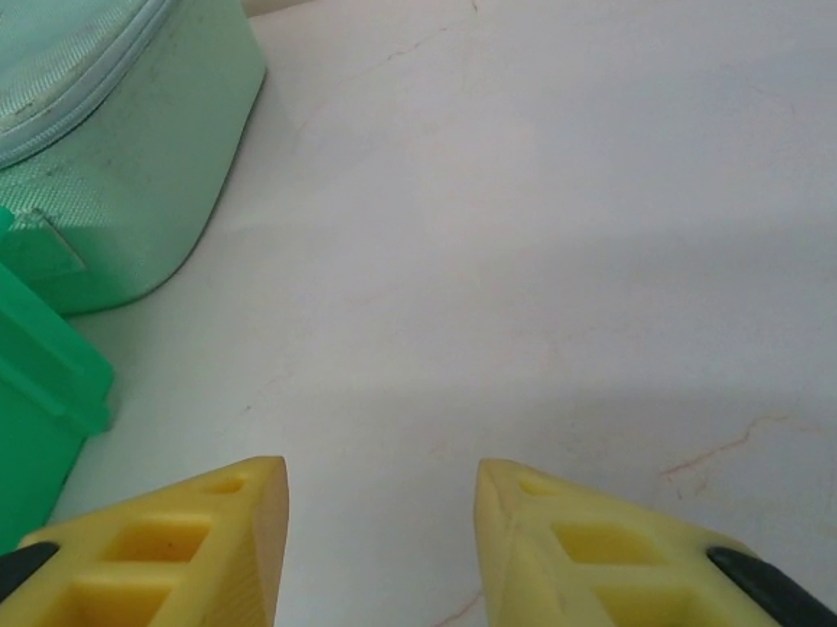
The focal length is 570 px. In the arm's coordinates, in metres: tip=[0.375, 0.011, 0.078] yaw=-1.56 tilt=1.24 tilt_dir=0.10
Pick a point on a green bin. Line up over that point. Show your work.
Green bin: at (10, 387)
Where the gripper would land: (447, 595)
Error right in the picture ≈ -0.122 m
Error up in the picture ≈ 0.053 m
Picture right, in the arm's axes = (cos(yaw), sin(yaw)) = (cos(-1.56), sin(-1.56)) = (0.011, -1.000)
Picture up, in the arm's axes = (-sin(yaw), cos(yaw)) = (1.000, 0.011)
Move = error right · picture right + error up · picture up = -0.122 · (0.011, -1.000) + 0.053 · (1.000, 0.011) = (0.052, 0.123) m
Target = tip + move = (0.375, 0.011) + (0.052, 0.123) = (0.427, 0.134) m
Distance to move = √(0.052² + 0.123²) = 0.134 m
Lined up already (within 0.02 m)? 0.134 ≥ 0.02, so no
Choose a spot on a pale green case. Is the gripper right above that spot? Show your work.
Pale green case: at (88, 81)
Where the gripper would land: (447, 595)
Error right in the picture ≈ -0.103 m
Error up in the picture ≈ 0.151 m
Picture right, in the arm's axes = (cos(yaw), sin(yaw)) = (cos(-1.56), sin(-1.56)) = (0.011, -1.000)
Picture up, in the arm's axes = (-sin(yaw), cos(yaw)) = (1.000, 0.011)
Move = error right · picture right + error up · picture up = -0.103 · (0.011, -1.000) + 0.151 · (1.000, 0.011) = (0.150, 0.105) m
Target = tip + move = (0.375, 0.011) + (0.150, 0.105) = (0.525, 0.116) m
Distance to move = √(0.150² + 0.105²) = 0.183 m
Lined up (within 0.02 m)? 0.183 ≥ 0.02, so no
